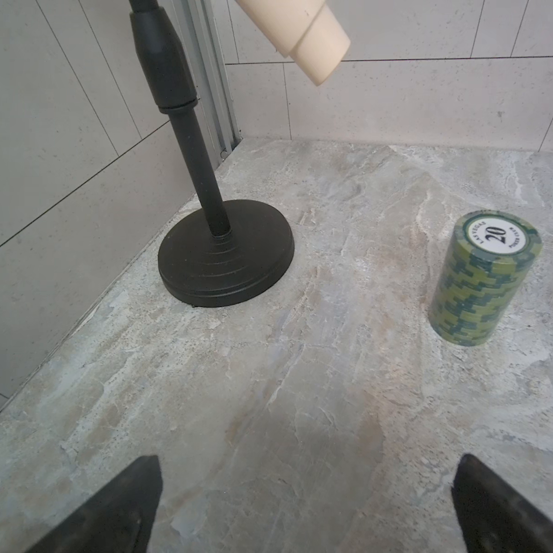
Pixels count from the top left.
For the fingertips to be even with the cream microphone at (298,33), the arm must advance 117 mm.
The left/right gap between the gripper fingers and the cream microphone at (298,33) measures 4 mm to the left.
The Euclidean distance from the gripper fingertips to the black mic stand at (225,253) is 180 mm.
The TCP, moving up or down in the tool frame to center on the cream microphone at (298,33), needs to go 123 mm up.
